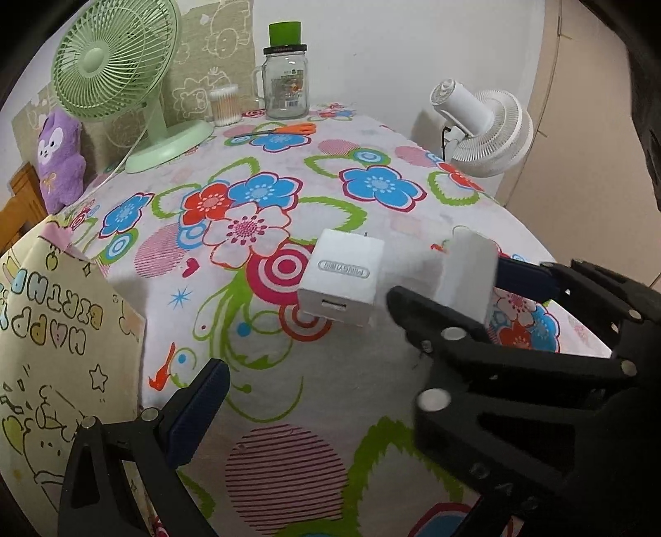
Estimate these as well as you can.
(1) What's the depth to the spot at (496, 282)? Round it.
Solution: 12 cm
(2) Calculate the distance from the spot at (162, 120) to the spot at (496, 282). Round it.
Solution: 49 cm
(3) Please report the distance between the lens and the spot at (235, 124). Round it.
Solution: 36 cm
(4) If you measured from the camera, would the spot at (348, 486) or the spot at (162, 120) be closer?
Solution: the spot at (348, 486)
(5) Give me the range from the camera to the spot at (457, 138). Round it.
Solution: 51 cm
(6) If you measured from the camera, would the spot at (345, 288) or the spot at (480, 339) be closer?
Solution: the spot at (480, 339)
